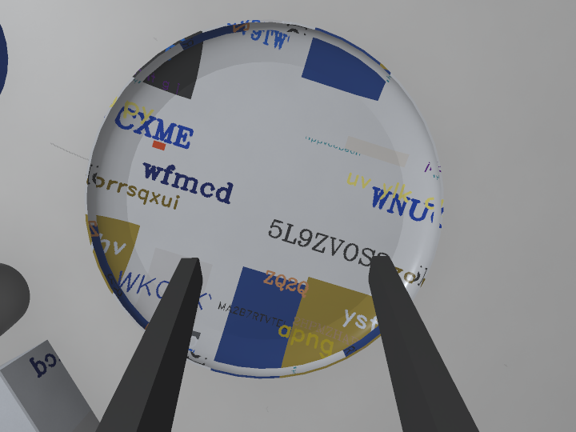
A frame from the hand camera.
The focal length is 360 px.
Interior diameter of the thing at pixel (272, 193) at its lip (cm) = 20
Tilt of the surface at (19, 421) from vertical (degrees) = 90
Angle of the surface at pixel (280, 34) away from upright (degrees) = 48
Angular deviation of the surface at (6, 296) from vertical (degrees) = 7
